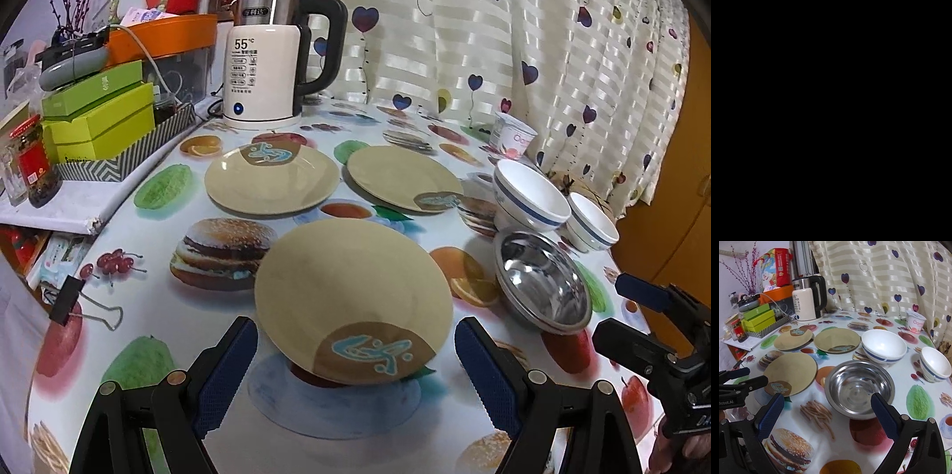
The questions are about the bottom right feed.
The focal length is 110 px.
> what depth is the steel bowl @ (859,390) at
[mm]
223
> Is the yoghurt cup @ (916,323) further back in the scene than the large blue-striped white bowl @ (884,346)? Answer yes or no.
Yes.
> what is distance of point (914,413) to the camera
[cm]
16.2
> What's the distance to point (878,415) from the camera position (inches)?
3.5
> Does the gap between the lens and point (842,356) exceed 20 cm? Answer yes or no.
Yes.
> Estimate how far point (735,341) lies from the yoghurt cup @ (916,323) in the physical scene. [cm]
102.7
